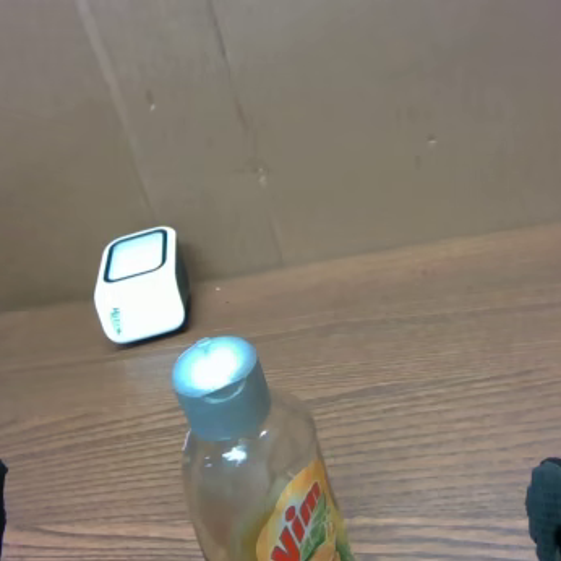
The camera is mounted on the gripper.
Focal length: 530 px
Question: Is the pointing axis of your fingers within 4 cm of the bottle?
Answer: nope

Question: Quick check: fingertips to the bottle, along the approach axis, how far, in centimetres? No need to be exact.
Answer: 7 cm

